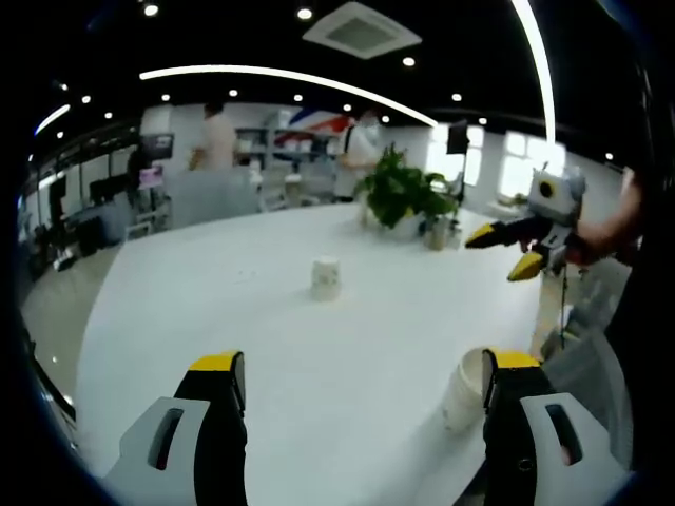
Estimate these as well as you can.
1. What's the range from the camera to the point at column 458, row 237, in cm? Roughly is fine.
About 81 cm
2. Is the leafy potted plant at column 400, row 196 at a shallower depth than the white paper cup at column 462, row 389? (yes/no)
No
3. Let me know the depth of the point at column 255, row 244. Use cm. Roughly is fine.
About 69 cm
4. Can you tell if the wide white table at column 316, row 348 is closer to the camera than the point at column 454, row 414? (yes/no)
No
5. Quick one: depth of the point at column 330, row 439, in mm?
About 195 mm
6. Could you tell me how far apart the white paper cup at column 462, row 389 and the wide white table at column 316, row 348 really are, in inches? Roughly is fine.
About 9 in
